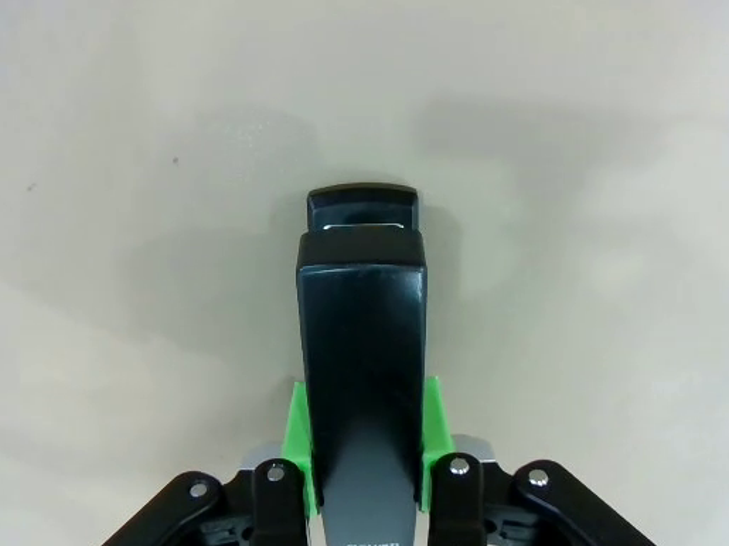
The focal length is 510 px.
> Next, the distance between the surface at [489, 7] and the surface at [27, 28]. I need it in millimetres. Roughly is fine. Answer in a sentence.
Between the surface at [489, 7] and the surface at [27, 28], the distance is 159 mm.
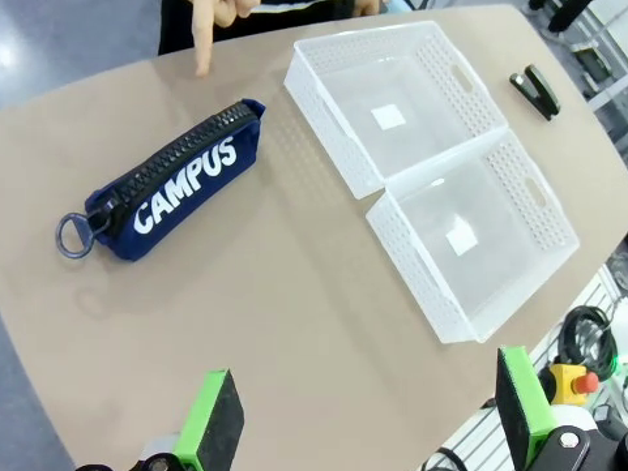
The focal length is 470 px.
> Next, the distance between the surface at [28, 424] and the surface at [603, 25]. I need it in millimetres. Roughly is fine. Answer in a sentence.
Between the surface at [28, 424] and the surface at [603, 25], the distance is 4437 mm.
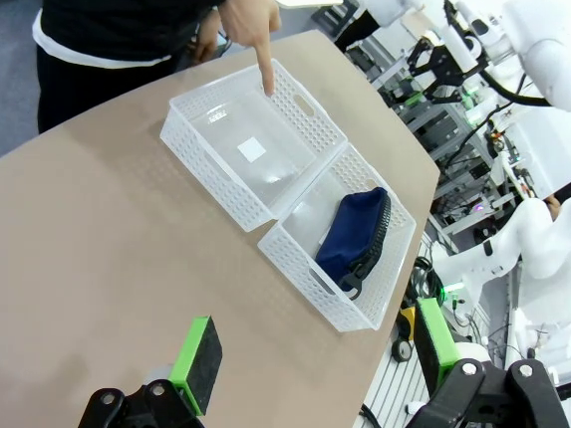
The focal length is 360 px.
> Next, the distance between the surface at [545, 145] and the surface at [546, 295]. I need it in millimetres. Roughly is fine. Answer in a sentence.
Between the surface at [545, 145] and the surface at [546, 295], the distance is 1313 mm.
